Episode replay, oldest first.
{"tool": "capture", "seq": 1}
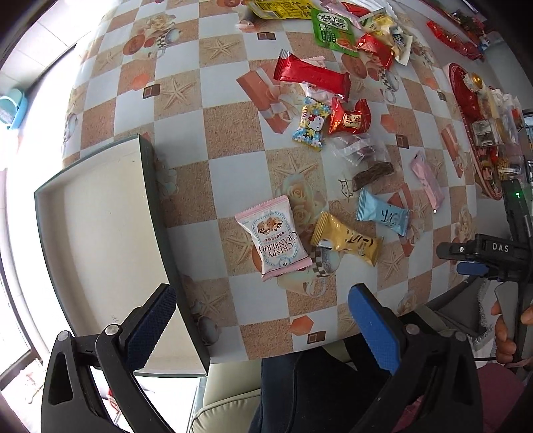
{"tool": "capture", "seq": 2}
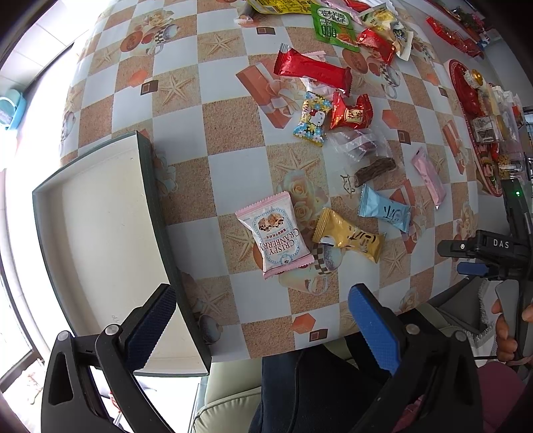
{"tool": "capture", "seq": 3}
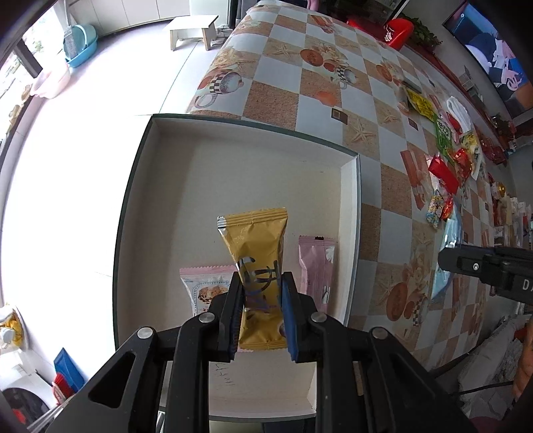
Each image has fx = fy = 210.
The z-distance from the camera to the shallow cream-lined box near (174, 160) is 18.8 cm.
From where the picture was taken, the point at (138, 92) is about 19.8 cm away.
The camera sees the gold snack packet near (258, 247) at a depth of 10.8 cm.
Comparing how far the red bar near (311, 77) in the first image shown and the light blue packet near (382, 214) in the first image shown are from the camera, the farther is the light blue packet.
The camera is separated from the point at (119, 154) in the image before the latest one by 19.2 cm.
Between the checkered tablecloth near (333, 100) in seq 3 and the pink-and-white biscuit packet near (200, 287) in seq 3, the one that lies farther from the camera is the checkered tablecloth.
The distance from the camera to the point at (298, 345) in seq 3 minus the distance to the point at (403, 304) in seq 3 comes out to -15.7 cm.
